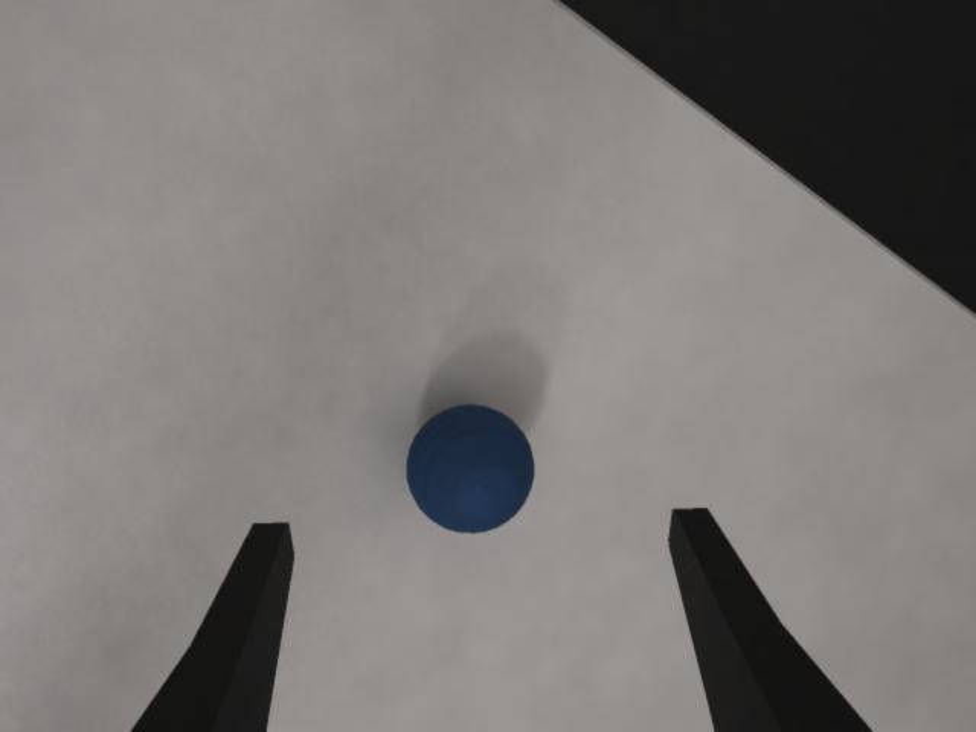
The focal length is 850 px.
Measured at the fingertips, my distance to the point at (215, 354) is 13.2 centimetres.
With respect to the gripper tips, the lateral displacement of the ball at (470, 468) is 0.1 centimetres left.
Compared with the fingertips, the point at (526, 366) sits off to the side by 1.9 centimetres right.
Along the tool axis, the ball at (470, 468) sits beyond the tool tip by 7.8 centimetres.
From the hand's current position, the point at (70, 404) is to the left.
